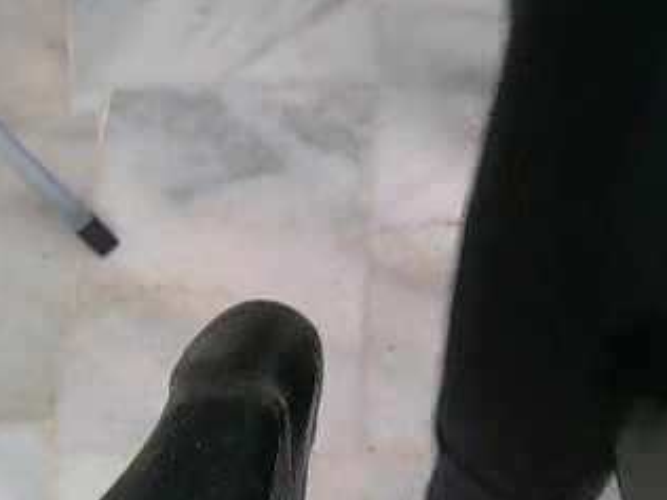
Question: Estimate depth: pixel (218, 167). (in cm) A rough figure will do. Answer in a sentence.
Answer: I'd estimate 82 centimeters.

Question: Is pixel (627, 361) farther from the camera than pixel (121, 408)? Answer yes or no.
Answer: no

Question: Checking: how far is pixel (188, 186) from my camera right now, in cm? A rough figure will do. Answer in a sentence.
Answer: I'd say 81 centimeters.

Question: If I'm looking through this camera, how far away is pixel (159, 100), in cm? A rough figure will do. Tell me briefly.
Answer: 86 centimeters.

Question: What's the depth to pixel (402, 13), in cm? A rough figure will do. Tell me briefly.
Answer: Roughly 85 centimeters from the viewpoint.

